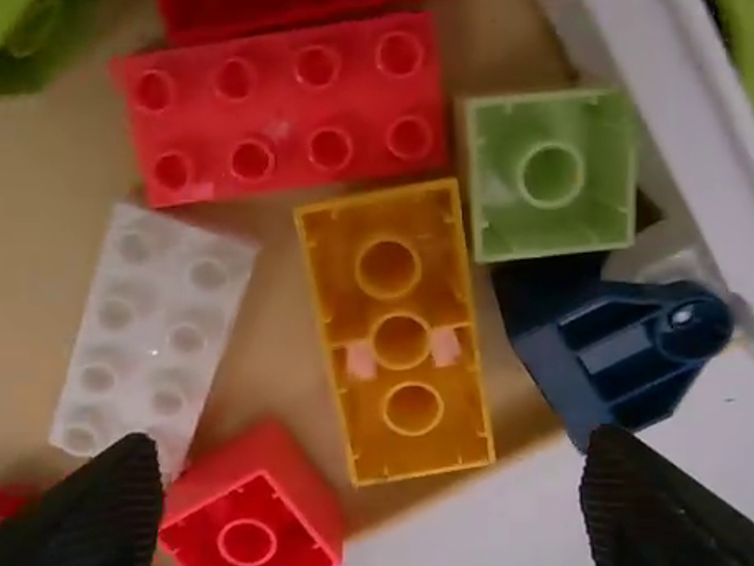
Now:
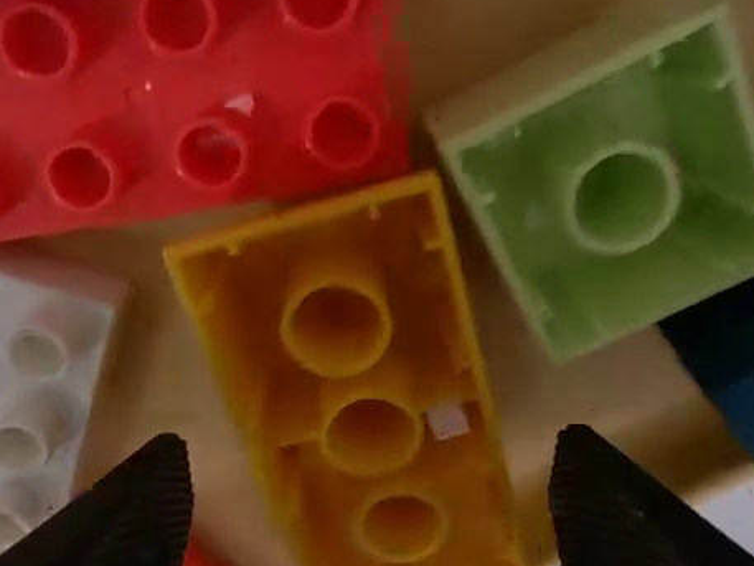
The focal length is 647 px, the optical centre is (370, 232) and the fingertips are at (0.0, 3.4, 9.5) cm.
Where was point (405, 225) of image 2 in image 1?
[434, 207]
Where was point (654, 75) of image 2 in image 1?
[584, 112]
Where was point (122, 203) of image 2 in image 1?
[274, 178]
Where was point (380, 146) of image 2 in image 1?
[431, 148]
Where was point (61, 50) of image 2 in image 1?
[248, 84]
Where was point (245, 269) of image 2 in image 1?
[336, 228]
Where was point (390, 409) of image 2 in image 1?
[414, 324]
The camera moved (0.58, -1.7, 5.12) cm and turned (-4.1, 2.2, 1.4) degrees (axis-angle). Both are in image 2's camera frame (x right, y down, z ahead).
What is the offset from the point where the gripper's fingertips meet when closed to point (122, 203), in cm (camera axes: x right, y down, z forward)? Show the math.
In image 1: (274, 178)
Lens distortion: small
Corrected for the turn = (274, 178) rotated by (4.1, -2.2, -1.4) degrees = (246, 133)
Shift in x = 246 - 122 = 124 px
Pixels from centre = 246 - 370 = -124 px
Depth = (focal length · move right - pixels from centre · move ahead) / shift = (647 · 0.58 - (-124) · 5.12) / 124 = (375.26 - (-634.88)) / 124 = 1010.14 / 124 = 8.1 cm
Right of the camera = (x - centre x) · depth / focal length = (122 - 370) · 8.1 / 647 = -3.1 cm
Down from the camera = (y - centre y) · depth / focal length = (203 - 232) · 8.1 / 647 = -0.4 cm
From the fingertips = (right, down, depth) - fingertips = (-3.1, -0.4, 8.1) - (0.0, 3.4, 9.5) = (-3.1, -3.8, -1.4) cm
Would the fingertips close on that exact spot? no
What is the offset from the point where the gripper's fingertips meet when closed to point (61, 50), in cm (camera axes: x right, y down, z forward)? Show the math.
In image 1: (248, 84)
Lens distortion: small
Corrected for the turn = (248, 84) rotated by (4.1, -2.2, -1.4) degrees = (215, 36)
Shift in x = 215 - 61 = 154 px
Pixels from centre = 215 - 370 = -155 px
Depth = (focal length · move right - pixels from centre · move ahead) / shift = (647 · 0.58 - (-155) · 5.12) / 154 = (375.26 - (-793.6)) / 154 = 1168.86 / 154 = 7.6 cm
Right of the camera = (x - centre x) · depth / focal length = (61 - 370) · 7.6 / 647 = -3.6 cm
Down from the camera = (y - centre y) · depth / focal length = (50 - 232) · 7.6 / 647 = -2.1 cm
From the fingertips = (right, down, depth) - fingertips = (-3.6, -2.1, 7.6) - (0.0, 3.4, 9.5) = (-3.6, -5.5, -1.9) cm
Would the fingertips close on that exact spot? no
